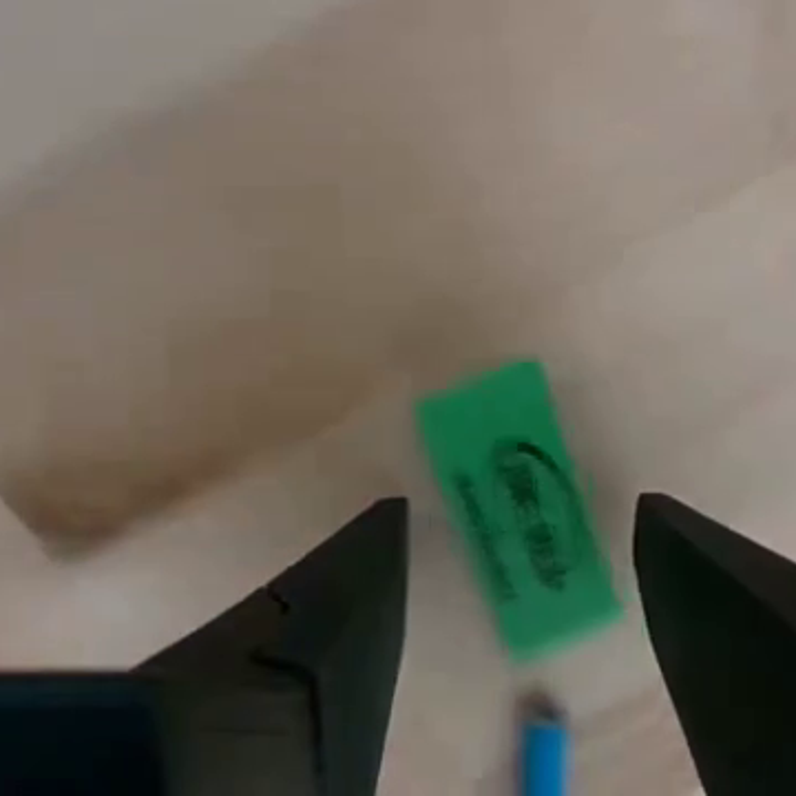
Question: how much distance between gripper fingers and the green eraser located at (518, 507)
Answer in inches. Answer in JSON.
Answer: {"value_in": 0.1}

